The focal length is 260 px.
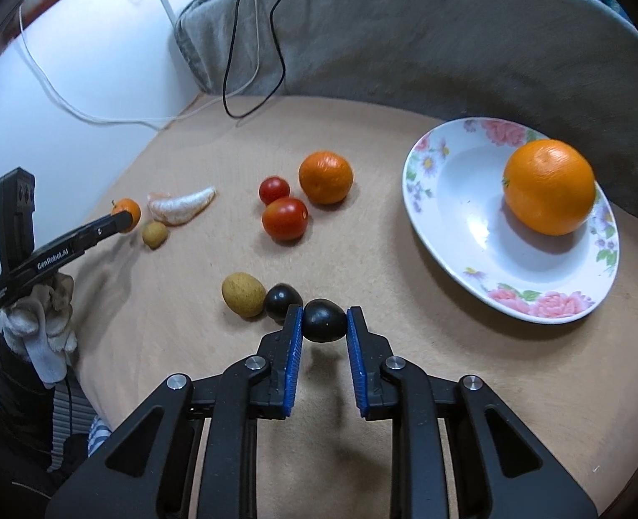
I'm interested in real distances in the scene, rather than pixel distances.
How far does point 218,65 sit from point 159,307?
0.391m

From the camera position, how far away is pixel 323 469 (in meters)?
0.107

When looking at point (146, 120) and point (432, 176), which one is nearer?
point (432, 176)

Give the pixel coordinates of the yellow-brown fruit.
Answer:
(242, 294)

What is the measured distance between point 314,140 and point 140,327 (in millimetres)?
245

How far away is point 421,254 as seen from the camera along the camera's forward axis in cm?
16.2

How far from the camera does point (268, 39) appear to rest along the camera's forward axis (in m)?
0.241

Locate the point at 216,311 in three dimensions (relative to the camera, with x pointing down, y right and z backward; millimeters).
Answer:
(38, -74, -174)

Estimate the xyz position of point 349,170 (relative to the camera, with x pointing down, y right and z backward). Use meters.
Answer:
(-0.064, 0.022, -0.179)

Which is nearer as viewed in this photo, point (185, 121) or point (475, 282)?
point (475, 282)

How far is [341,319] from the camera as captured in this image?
118 millimetres

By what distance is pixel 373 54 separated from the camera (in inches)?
7.83

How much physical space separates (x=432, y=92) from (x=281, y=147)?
0.561 feet

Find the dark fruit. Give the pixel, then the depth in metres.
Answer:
[324,319], 0.115 metres

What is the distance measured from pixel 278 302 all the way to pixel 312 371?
4.5 centimetres

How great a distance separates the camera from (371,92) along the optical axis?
24.7 centimetres

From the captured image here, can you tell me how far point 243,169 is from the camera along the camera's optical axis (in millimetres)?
248

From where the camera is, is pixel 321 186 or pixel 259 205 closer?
pixel 321 186

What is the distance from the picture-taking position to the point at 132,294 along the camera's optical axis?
7.92 inches
